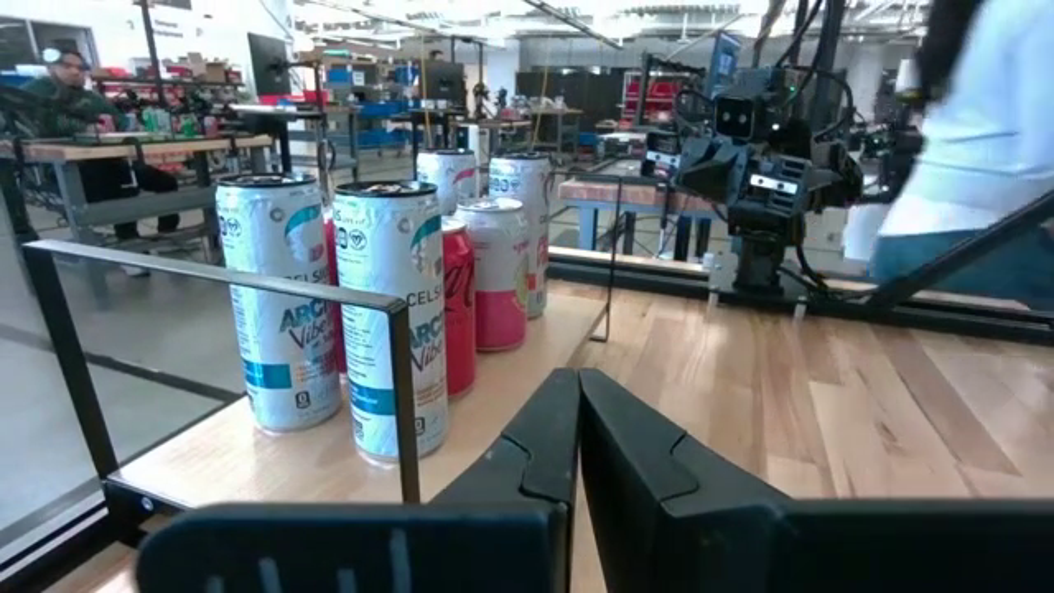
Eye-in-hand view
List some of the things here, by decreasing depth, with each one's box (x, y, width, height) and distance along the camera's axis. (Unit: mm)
blue storage bin: [359, 128, 48, 20], 4767 mm
blue storage bin: [359, 102, 48, 17], 4552 mm
wooden workbench: [0, 135, 273, 28], 2476 mm
white Celsius can: [417, 148, 59, 66], 502 mm
wooden workbench: [180, 290, 874, 303], 479 mm
white Celsius can: [489, 153, 63, 165], 476 mm
pink and white can: [455, 198, 74, 153], 417 mm
red soda can: [441, 216, 35, 184], 349 mm
white Celsius can: [216, 175, 125, 257], 291 mm
white Celsius can: [333, 181, 115, 280], 264 mm

